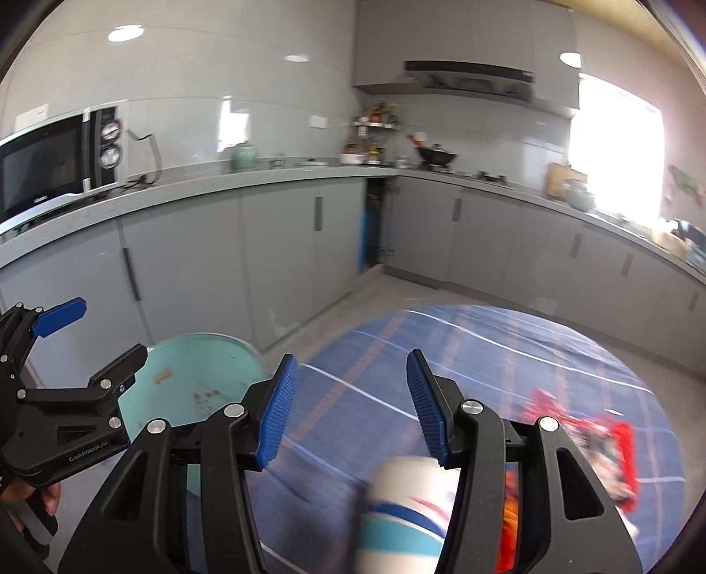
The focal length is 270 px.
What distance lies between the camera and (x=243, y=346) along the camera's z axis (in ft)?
1.17

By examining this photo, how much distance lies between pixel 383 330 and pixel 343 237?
41.76 inches

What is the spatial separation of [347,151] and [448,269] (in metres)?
1.23

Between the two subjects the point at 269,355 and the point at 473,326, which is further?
the point at 269,355

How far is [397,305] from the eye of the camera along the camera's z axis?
165.2 centimetres

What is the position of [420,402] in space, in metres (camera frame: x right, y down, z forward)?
(0.026, 0.041, 0.092)

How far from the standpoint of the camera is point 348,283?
5.217 feet

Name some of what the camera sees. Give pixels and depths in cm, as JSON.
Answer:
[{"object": "blue plaid tablecloth", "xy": [486, 353], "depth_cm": 34.8}, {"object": "wok", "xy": [437, 155], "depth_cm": 167.0}]

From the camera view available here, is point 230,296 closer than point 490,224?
Yes

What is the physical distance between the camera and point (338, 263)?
1419 mm

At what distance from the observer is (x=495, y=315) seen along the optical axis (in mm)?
430

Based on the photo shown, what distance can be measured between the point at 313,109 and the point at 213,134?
2.640 ft

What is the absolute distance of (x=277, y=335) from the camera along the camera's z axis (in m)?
1.17

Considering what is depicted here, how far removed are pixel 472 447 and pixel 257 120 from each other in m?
1.68

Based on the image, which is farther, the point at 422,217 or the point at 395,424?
the point at 422,217

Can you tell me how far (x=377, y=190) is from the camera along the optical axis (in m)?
1.83

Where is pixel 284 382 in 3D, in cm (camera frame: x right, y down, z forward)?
(-2.4, 3.5, 9.7)

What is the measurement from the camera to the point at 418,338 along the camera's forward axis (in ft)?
1.22
